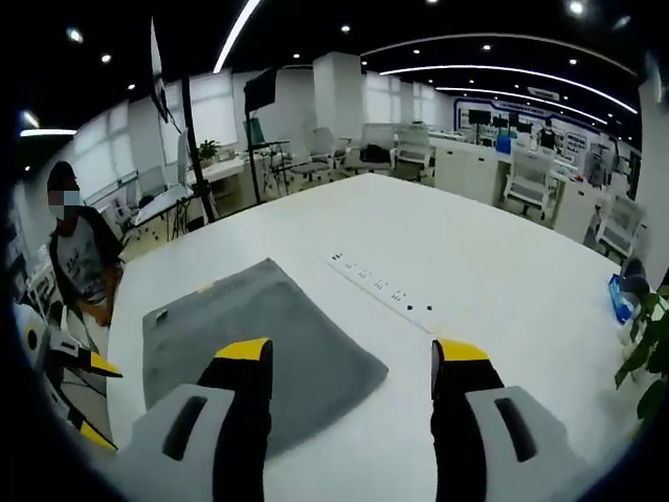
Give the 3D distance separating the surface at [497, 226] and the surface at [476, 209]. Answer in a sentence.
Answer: A straight line from the surface at [497, 226] to the surface at [476, 209] would be 0.4 ft long.
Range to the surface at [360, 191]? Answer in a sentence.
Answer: The surface at [360, 191] is at a depth of 2.8 ft.
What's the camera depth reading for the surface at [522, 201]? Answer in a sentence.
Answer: The camera is separated from the surface at [522, 201] by 5.2 ft.
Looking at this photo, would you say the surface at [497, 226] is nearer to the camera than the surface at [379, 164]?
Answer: yes
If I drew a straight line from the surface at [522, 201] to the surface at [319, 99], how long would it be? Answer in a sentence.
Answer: Going straight from the surface at [522, 201] to the surface at [319, 99] covers 14.2 ft.
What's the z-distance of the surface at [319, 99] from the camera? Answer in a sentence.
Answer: In camera coordinates, the surface at [319, 99] has a depth of 13.1 ft.
